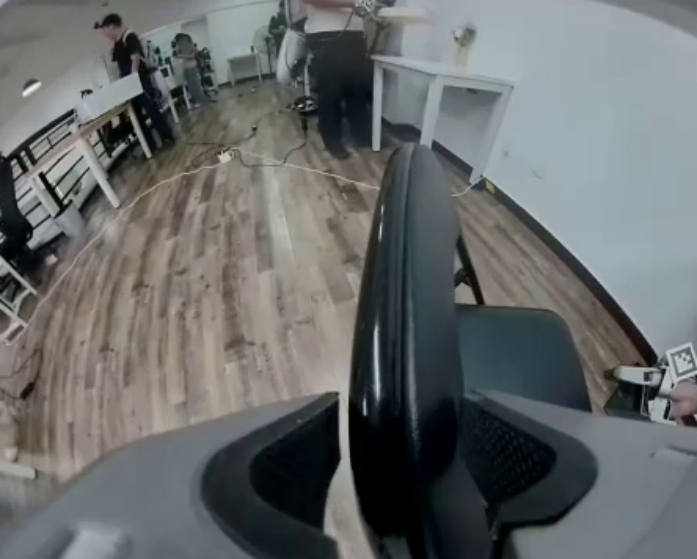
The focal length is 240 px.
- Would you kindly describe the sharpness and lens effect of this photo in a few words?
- Slightly soft, with wide-angle distortion
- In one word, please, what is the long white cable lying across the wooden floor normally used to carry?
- Electricity
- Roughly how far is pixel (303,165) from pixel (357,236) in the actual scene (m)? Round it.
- 1.0 metres.
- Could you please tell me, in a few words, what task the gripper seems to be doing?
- Gripping or moving a black chair
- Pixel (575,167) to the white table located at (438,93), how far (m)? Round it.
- 0.8 metres.
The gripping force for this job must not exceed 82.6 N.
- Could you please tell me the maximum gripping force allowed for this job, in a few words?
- 82.6 N
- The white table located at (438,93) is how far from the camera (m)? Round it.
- 1.0 metres.
